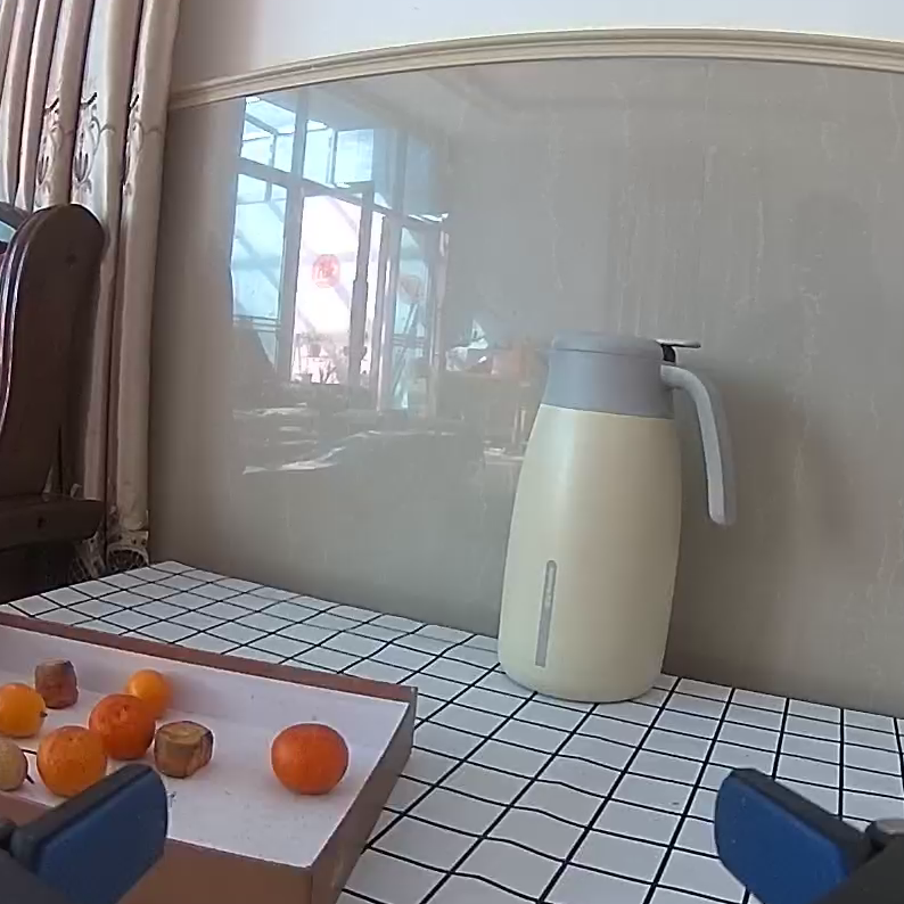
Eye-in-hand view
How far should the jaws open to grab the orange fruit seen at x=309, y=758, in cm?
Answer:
about 4.2 centimeters
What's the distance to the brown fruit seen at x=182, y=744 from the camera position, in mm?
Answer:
about 456 millimeters
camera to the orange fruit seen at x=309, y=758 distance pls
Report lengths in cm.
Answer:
about 45.1 centimeters
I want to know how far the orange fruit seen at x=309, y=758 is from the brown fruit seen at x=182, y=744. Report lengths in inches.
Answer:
about 2.9 inches
